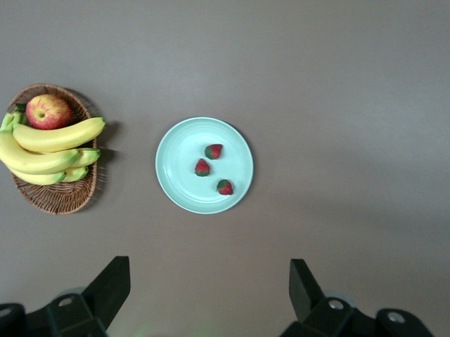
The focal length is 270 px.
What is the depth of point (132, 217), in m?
0.619
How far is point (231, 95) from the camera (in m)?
0.537
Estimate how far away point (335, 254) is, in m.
0.579
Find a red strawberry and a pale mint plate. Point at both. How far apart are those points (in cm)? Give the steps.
Red strawberry: at (202, 168), depth ~ 54.3 cm
Pale mint plate: at (181, 147), depth ~ 56.6 cm
Gap across the image ~ 6.3 cm
Depth gap = 56.6 - 54.3 = 2.3 cm
Straight-line distance = sqrt(gap across the image**2 + depth gap**2) = sqrt(6.3**2 + 2.3**2) = 6.7 cm
